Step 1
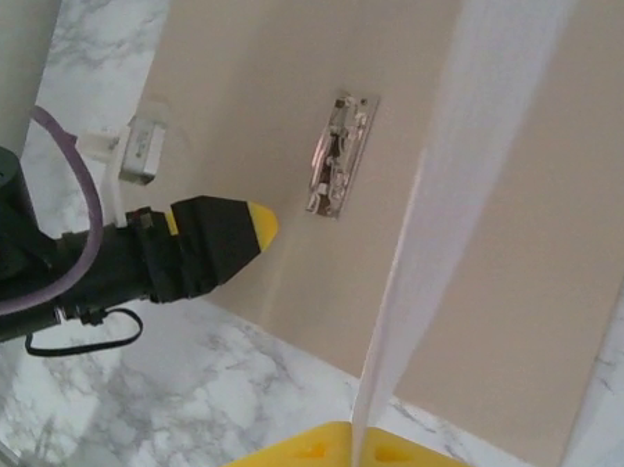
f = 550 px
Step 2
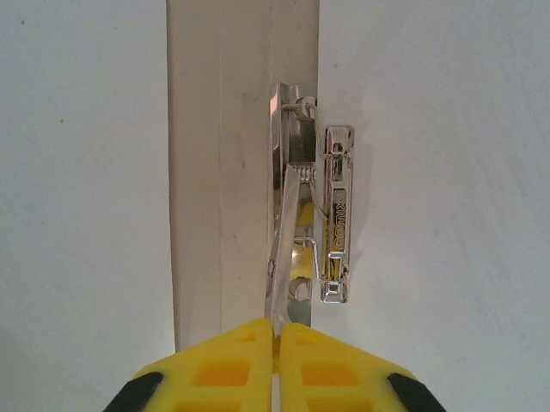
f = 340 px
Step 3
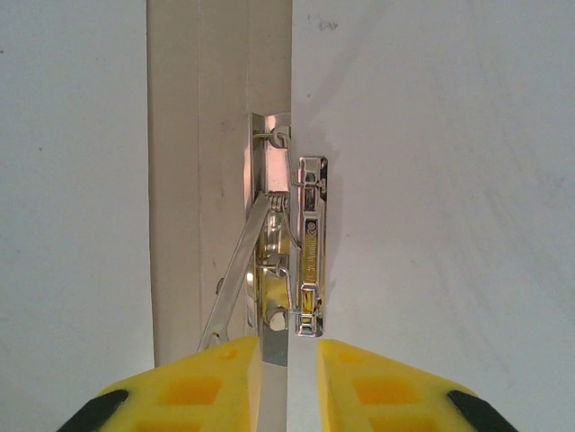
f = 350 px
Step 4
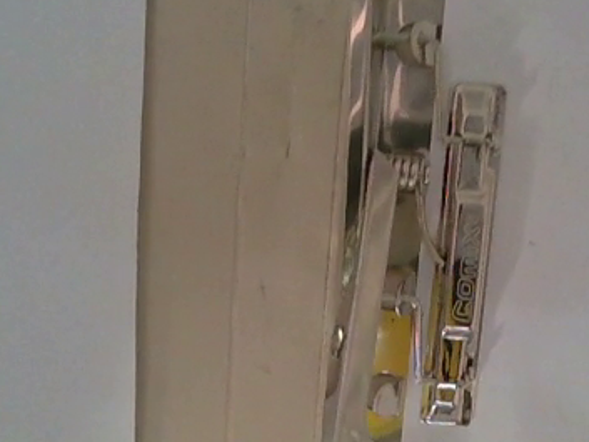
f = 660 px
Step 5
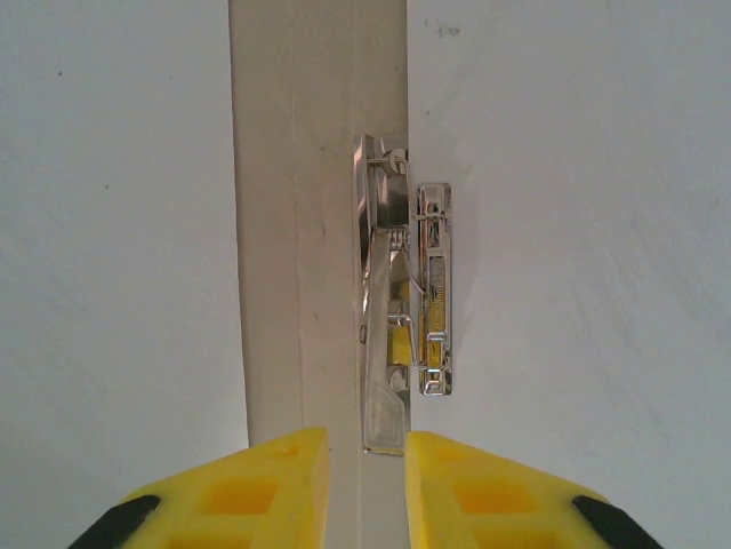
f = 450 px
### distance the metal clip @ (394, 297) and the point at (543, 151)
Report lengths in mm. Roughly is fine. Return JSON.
{"estimate_mm": 67}

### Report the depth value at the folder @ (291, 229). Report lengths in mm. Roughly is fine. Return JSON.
{"estimate_mm": 150}

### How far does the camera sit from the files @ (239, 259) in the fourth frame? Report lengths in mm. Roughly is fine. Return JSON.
{"estimate_mm": 137}

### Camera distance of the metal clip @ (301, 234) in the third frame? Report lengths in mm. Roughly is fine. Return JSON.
{"estimate_mm": 131}

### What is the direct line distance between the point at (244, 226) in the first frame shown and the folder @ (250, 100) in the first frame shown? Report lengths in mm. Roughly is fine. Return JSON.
{"estimate_mm": 172}

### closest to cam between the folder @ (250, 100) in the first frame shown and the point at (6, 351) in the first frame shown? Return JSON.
{"estimate": "folder @ (250, 100) in the first frame shown"}

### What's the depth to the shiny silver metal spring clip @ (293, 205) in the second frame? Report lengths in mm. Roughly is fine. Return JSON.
{"estimate_mm": 122}

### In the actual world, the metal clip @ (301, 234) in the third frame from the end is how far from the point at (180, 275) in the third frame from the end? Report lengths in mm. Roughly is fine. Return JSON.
{"estimate_mm": 53}

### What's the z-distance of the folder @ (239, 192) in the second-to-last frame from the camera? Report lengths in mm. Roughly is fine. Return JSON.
{"estimate_mm": 136}

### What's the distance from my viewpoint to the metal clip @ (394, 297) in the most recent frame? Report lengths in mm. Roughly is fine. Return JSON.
{"estimate_mm": 150}

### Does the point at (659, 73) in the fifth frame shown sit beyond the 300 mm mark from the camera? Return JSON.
{"estimate": false}

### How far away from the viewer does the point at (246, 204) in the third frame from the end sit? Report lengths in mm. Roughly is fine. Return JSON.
{"estimate_mm": 132}

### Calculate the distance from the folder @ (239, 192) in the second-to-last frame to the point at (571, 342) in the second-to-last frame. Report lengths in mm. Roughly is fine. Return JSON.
{"estimate_mm": 76}

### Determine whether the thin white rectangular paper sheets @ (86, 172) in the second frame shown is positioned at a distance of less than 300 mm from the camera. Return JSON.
{"estimate": true}

